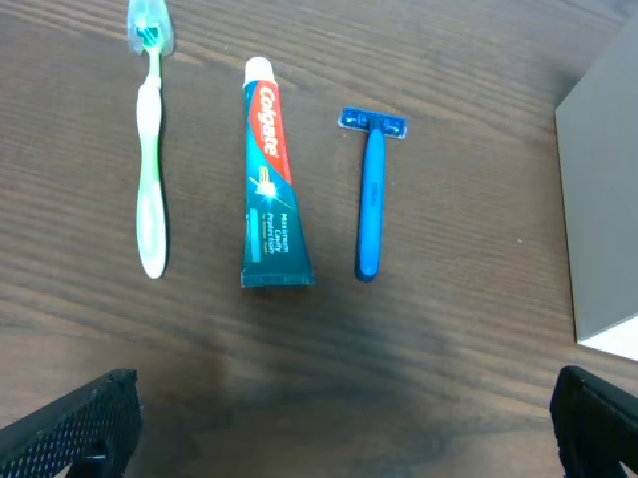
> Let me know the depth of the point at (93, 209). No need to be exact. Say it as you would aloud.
Twenty-one centimetres
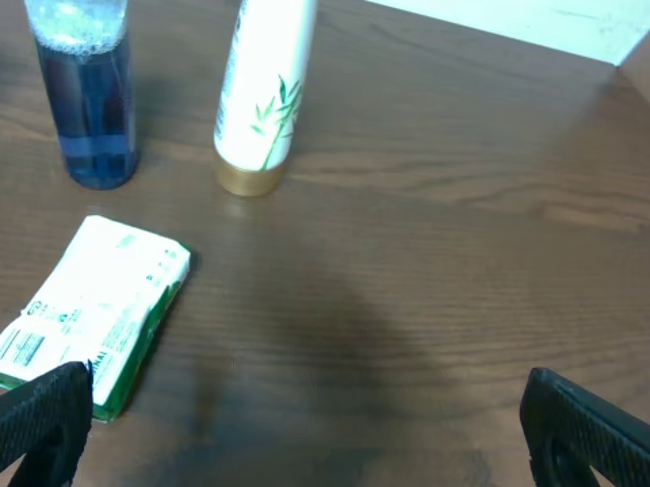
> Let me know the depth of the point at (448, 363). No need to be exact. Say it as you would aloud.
Twenty-six centimetres
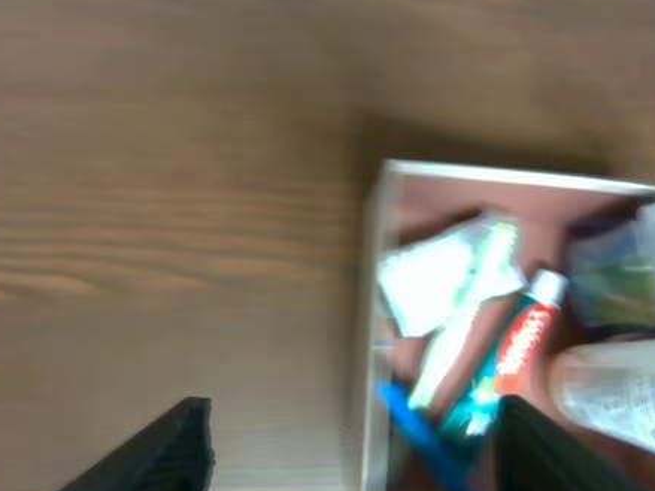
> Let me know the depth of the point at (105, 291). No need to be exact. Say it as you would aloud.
Thirty-three centimetres
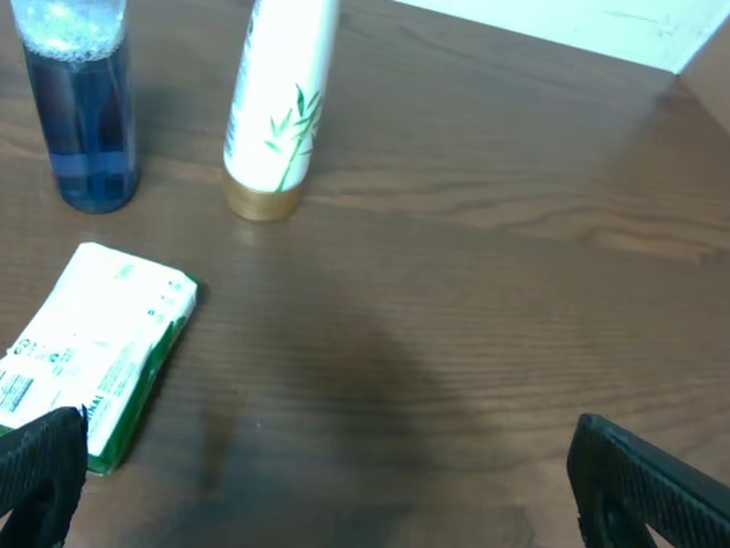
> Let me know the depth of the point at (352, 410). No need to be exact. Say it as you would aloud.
Twenty-three centimetres
